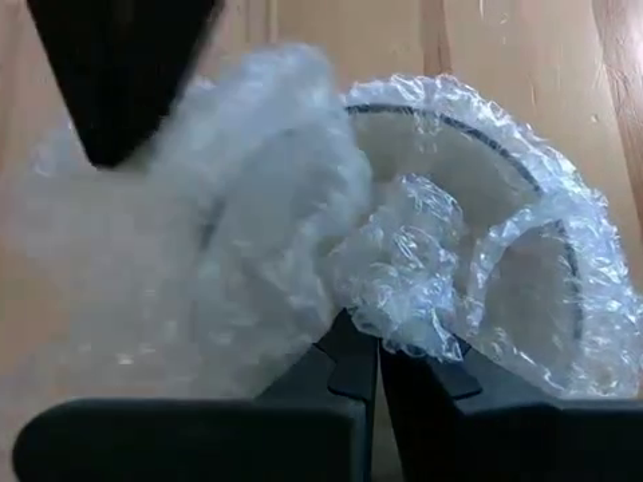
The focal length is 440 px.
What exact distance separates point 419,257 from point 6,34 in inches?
7.68

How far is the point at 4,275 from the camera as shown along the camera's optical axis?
6.63 inches

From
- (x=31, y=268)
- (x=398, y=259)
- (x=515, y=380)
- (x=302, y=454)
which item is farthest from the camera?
(x=31, y=268)

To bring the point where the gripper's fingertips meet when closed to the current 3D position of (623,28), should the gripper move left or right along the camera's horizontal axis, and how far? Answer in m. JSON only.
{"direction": "right", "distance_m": 0.134}

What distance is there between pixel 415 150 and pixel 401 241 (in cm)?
2.4

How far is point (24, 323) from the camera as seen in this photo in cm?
16.6

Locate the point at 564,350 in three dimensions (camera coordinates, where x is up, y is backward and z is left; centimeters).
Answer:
(-2.4, -9.2, -5.4)

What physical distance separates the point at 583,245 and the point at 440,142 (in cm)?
4.0

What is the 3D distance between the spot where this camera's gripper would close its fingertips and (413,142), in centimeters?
4.3

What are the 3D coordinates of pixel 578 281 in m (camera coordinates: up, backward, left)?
(-0.009, -0.093, -0.057)

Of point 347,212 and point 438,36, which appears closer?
point 347,212

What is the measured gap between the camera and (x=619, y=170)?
19.4 centimetres

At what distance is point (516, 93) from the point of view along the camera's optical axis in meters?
0.196

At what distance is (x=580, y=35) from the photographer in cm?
20.3

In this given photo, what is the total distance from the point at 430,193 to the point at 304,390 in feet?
0.180

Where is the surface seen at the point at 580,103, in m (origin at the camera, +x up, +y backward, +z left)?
(0.065, -0.198, -0.123)

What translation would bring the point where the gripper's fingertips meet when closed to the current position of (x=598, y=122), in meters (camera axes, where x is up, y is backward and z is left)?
(0.075, -0.089, -0.114)

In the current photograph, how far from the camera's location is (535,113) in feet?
0.640

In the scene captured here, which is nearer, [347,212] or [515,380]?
[515,380]

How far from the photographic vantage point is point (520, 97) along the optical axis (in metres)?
0.196

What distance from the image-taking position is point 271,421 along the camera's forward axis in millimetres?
34

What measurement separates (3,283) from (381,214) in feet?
0.499

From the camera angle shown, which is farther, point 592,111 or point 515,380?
point 592,111

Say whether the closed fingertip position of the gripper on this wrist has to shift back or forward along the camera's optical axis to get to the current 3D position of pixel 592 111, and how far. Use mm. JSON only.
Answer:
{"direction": "forward", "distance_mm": 89}

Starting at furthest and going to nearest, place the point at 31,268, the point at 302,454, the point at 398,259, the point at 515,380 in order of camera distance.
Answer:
the point at 31,268, the point at 398,259, the point at 515,380, the point at 302,454

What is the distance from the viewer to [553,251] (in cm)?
9.5

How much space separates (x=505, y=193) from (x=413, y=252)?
2.7cm
